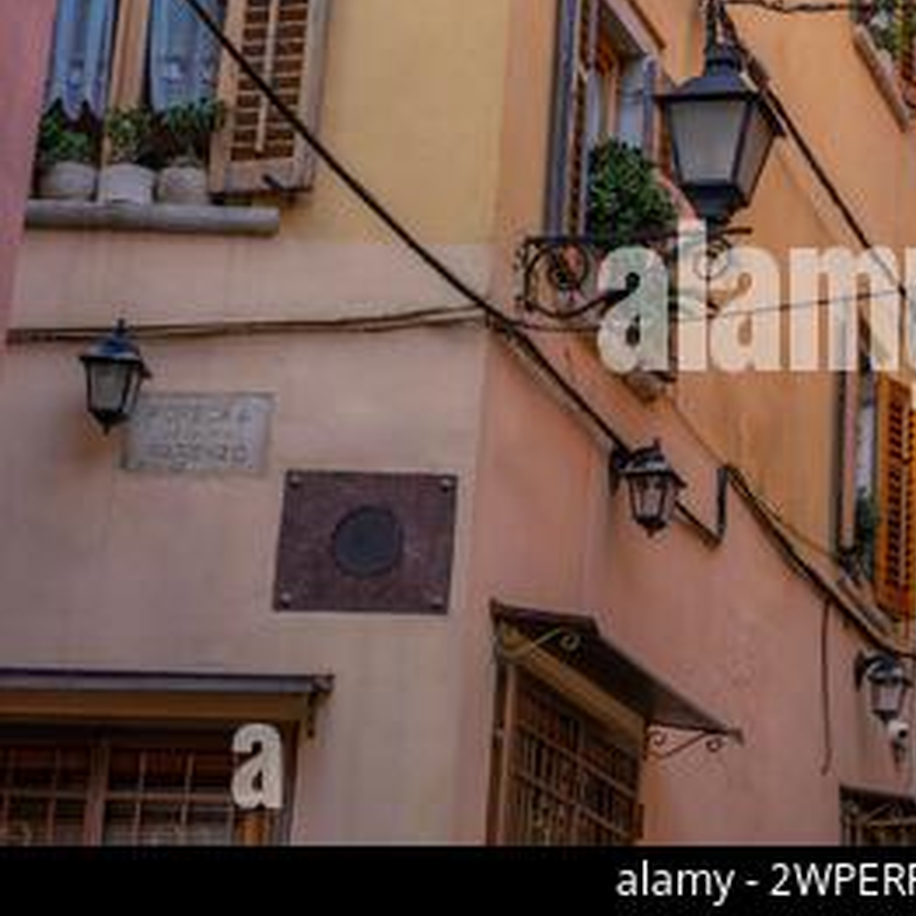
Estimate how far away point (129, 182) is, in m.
10.46
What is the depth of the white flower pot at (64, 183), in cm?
1054.7
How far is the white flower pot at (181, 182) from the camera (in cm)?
1046.1
